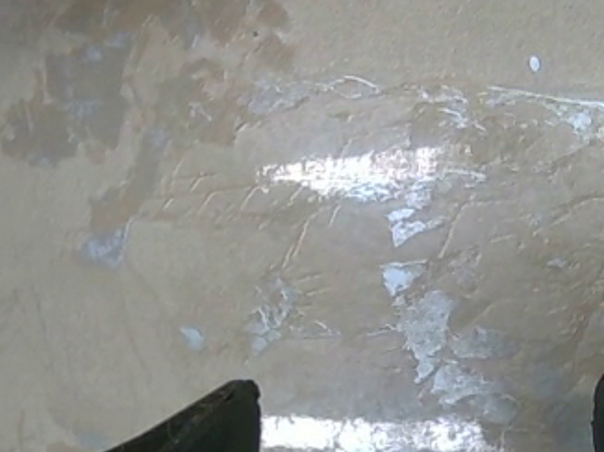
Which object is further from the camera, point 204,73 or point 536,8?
point 204,73

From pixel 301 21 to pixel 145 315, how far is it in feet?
0.360

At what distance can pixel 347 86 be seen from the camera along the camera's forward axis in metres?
0.222

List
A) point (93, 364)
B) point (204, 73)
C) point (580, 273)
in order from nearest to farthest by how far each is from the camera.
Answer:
point (580, 273) < point (204, 73) < point (93, 364)

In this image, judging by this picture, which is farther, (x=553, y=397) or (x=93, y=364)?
(x=93, y=364)

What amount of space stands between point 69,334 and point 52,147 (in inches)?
2.63

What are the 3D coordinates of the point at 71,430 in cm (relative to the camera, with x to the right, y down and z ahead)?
(-8.3, 7.5, 27.5)

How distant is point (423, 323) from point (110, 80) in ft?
0.456

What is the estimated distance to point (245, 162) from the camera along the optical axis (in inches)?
9.43

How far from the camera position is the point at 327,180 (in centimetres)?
22.4

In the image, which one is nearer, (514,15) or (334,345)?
(514,15)

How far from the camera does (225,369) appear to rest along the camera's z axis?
241 mm

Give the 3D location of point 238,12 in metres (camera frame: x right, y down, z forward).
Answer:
(-0.019, -0.066, 0.242)

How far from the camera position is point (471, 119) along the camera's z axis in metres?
0.202

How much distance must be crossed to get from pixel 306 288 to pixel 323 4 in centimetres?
8.5

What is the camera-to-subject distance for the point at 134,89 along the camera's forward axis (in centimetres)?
26.3

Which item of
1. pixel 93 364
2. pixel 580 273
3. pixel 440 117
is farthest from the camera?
pixel 93 364

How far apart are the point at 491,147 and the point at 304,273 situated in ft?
0.226

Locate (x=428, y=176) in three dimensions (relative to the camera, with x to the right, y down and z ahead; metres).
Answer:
(0.036, -0.014, 0.207)

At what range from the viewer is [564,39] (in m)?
0.189

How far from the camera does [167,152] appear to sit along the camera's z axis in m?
0.255

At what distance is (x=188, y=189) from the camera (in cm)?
25.1

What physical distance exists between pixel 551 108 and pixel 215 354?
5.14 inches
